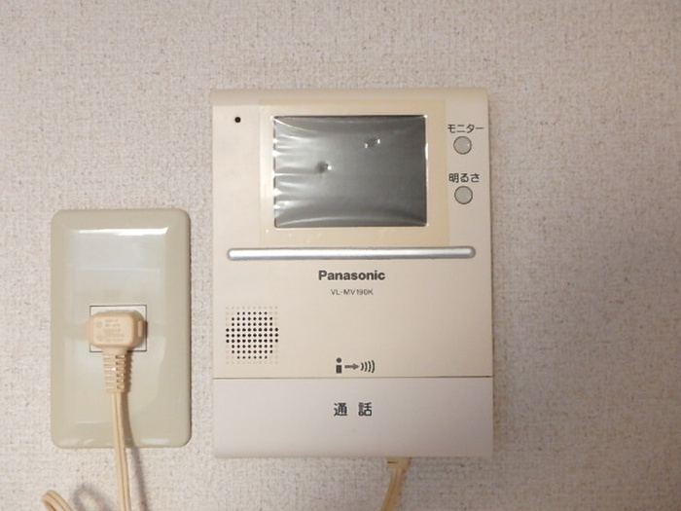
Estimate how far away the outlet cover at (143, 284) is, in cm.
48.1
